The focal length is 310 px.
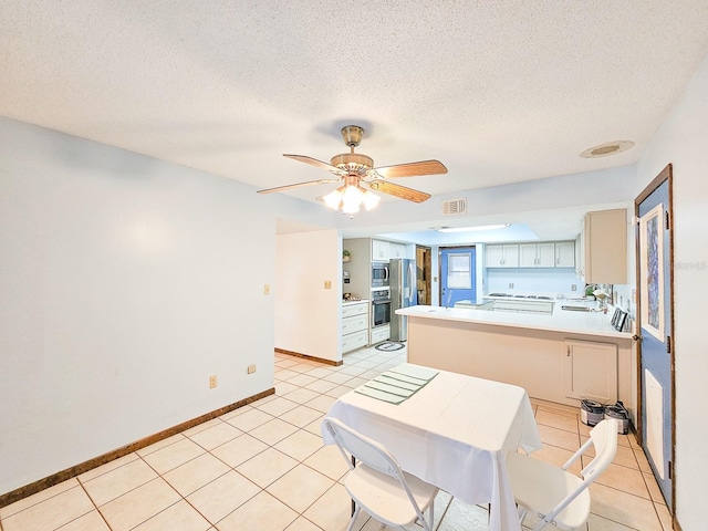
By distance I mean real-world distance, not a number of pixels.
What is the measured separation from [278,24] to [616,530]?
117 inches

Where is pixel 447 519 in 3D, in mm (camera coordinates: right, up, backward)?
(539, -1463, -1792)

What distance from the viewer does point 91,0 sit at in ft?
3.57

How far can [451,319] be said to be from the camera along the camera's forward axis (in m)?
3.70

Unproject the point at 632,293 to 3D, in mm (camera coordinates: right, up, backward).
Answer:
(2522, -256, -2818)

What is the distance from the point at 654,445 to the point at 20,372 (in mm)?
4139

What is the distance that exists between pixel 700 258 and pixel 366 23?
1.76 metres

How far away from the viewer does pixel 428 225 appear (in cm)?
400

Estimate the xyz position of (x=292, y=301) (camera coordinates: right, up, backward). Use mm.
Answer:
(-1024, -599, -5184)

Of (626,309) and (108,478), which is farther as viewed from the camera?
(626,309)

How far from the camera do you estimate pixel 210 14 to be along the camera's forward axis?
3.77ft

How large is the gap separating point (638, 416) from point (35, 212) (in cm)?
473

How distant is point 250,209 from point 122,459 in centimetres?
241

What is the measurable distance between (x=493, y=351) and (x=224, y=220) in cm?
326

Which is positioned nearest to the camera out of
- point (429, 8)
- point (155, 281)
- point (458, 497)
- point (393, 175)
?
point (429, 8)

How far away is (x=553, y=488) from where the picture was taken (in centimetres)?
148

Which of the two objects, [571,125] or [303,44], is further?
[571,125]

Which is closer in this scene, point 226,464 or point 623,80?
point 623,80

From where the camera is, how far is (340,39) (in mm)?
1268

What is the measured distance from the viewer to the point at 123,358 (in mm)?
2436

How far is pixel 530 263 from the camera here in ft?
21.0

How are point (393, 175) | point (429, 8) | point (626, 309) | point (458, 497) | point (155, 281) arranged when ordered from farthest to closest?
point (626, 309) → point (155, 281) → point (393, 175) → point (458, 497) → point (429, 8)

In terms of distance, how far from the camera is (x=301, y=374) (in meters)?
4.33
